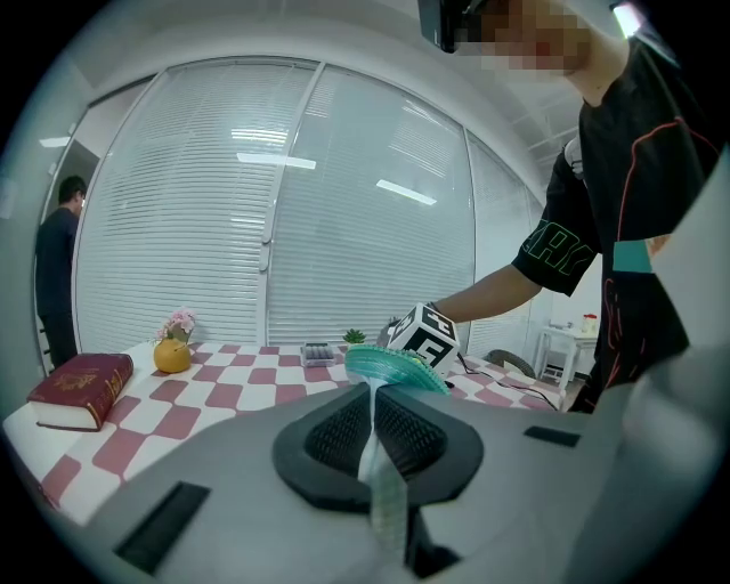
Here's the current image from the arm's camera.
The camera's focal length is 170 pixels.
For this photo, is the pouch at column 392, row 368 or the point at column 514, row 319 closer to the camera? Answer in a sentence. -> Looking at the pouch at column 392, row 368 and the point at column 514, row 319, the camera sits closer to the pouch at column 392, row 368.
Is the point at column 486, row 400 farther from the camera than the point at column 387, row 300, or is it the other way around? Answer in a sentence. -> Ranking the point at column 486, row 400 and the point at column 387, row 300 by depth, the farther comes out as the point at column 387, row 300.
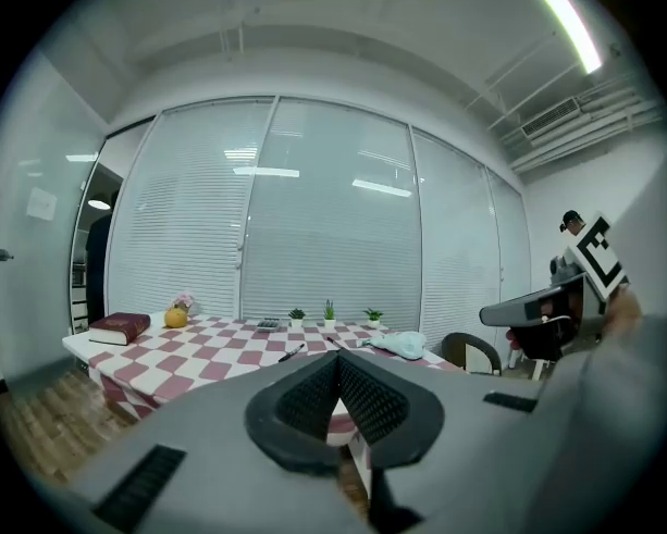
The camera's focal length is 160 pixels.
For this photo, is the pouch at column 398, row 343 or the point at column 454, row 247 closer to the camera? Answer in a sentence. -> Looking at the pouch at column 398, row 343 and the point at column 454, row 247, the camera sits closer to the pouch at column 398, row 343.
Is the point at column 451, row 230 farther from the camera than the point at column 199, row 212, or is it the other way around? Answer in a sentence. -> Ranking the point at column 451, row 230 and the point at column 199, row 212 by depth, the farther comes out as the point at column 451, row 230.
